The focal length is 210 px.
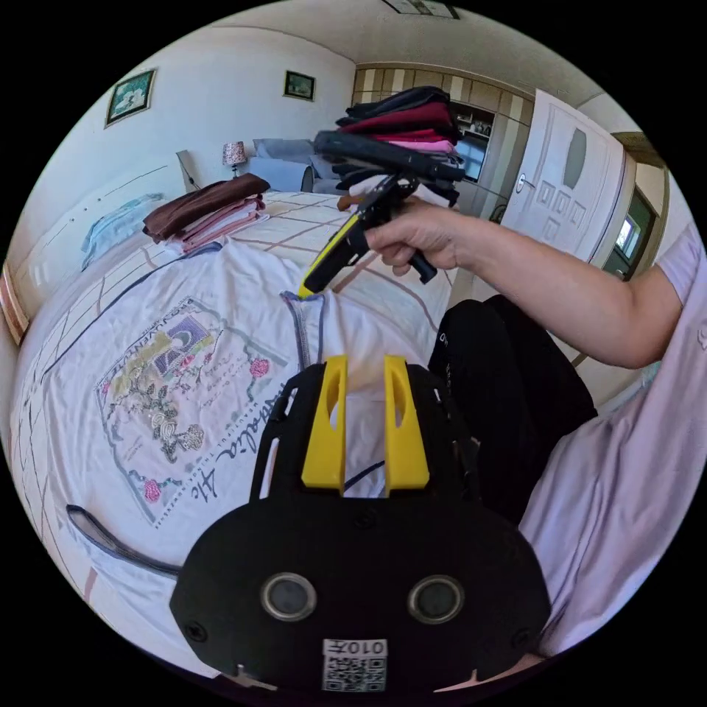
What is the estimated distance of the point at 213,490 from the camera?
0.114m

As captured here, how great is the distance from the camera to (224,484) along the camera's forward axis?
0.119 meters

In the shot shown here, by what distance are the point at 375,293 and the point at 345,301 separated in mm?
59

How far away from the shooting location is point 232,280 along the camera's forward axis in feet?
0.849

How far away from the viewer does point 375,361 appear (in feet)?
0.726

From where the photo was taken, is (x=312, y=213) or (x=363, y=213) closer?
(x=363, y=213)

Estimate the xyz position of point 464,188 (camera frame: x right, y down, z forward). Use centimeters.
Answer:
(157.0, -251.1, 211.9)

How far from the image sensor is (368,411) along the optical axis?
0.198m

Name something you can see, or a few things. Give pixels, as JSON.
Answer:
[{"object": "white shirt", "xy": [147, 323]}]

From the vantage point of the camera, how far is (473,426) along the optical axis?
234 mm

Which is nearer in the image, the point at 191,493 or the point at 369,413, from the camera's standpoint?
the point at 191,493

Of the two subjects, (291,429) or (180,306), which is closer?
(291,429)

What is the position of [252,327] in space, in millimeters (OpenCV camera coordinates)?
(-115, -37, 211)

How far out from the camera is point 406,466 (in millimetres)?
65

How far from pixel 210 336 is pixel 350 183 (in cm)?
59.6

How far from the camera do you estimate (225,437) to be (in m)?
0.140

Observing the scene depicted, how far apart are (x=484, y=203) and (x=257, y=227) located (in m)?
3.370

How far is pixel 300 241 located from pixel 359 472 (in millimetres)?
417
